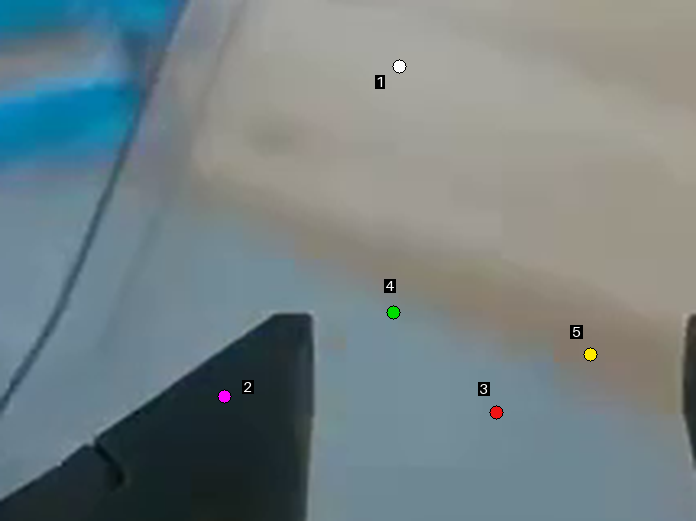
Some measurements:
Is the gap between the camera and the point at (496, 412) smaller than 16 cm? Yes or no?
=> No.
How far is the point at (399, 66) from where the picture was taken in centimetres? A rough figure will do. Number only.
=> 37
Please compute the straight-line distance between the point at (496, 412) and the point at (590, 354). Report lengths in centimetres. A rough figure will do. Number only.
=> 4
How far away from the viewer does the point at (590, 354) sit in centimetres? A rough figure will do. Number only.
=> 37
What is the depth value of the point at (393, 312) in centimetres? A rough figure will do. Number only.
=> 38
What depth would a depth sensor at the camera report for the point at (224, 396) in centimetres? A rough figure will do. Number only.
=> 9
